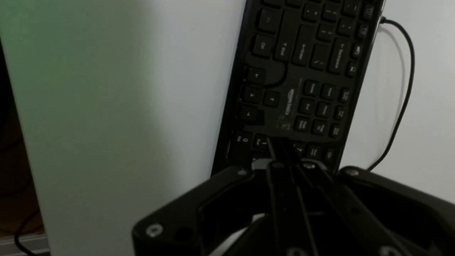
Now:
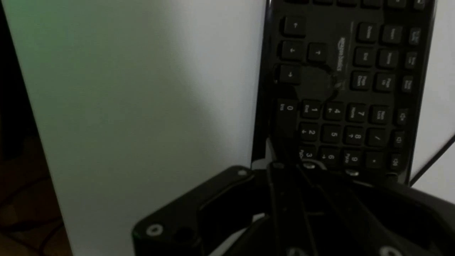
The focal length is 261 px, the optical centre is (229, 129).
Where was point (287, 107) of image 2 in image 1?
[243, 139]
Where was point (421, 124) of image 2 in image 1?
[345, 158]
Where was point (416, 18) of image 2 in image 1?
[348, 81]
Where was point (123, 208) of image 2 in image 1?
[97, 208]
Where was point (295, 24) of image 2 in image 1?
[256, 74]
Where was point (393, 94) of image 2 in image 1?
[325, 136]
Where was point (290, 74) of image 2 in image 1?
[248, 114]
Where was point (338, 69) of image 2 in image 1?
[286, 113]
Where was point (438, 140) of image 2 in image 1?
hidden
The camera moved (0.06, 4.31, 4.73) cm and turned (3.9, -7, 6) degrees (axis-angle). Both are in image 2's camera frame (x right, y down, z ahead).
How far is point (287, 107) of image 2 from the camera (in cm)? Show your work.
In image 1: (243, 139)
Lens distortion: small
Without the rotation = (243, 139) rotated by (-3.9, 7, -6) degrees = (277, 154)
Disparity in y = 154 − 107 = 47 px
Pixels from centre = 154 − 129 = 25 px
Depth = (focal length × move down − pixels from centre × move ahead) ÷ disparity = (261 × 4.31 − 25 × 4.73) ÷ 47 = (1124.91 − 118.25) ÷ 47 = 1006.66 ÷ 47 = 21.4 cm
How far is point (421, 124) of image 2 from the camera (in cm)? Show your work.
In image 1: (345, 158)
Lens distortion: small
Without the rotation = (345, 158) rotated by (-3.9, 7, -6) degrees = (390, 164)
Disparity in y = 164 − 124 = 40 px
Pixels from centre = 164 − 129 = 35 px
Depth = (focal length × move down − pixels from centre × move ahead) ÷ disparity = (261 × 4.31 − 35 × 4.73) ÷ 40 = (1124.91 − 165.55) ÷ 40 = 959.36 ÷ 40 = 24.0 cm
